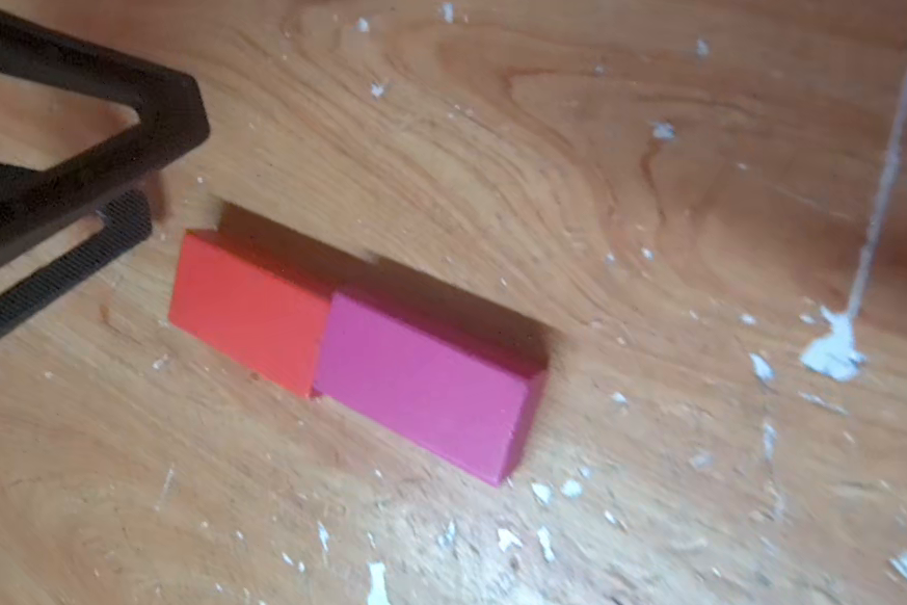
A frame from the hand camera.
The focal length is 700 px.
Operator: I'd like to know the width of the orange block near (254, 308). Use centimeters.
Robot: Roughly 3.2 centimeters.
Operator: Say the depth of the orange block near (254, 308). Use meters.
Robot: Somewhere near 0.214 meters.
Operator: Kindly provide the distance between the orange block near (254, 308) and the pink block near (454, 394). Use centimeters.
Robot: The distance is about 7.0 centimeters.
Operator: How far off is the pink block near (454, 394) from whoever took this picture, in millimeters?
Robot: Close to 182 millimeters.
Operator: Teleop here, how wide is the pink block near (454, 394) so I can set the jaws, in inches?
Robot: Something like 1.2 inches.
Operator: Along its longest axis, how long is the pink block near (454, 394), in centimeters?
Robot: I'd say 6.3 centimeters.
